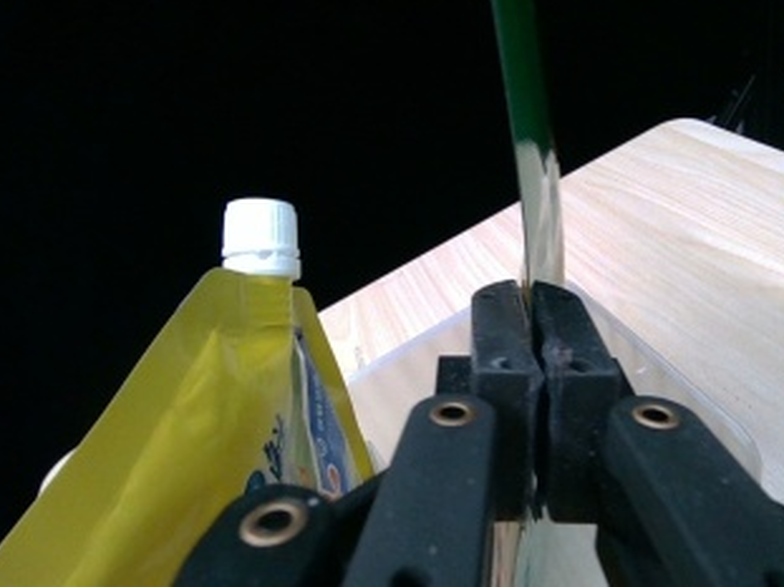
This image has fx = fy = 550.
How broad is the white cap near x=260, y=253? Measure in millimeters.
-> 20 millimetres
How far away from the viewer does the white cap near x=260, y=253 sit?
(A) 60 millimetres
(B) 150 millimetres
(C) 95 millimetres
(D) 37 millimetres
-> (B)
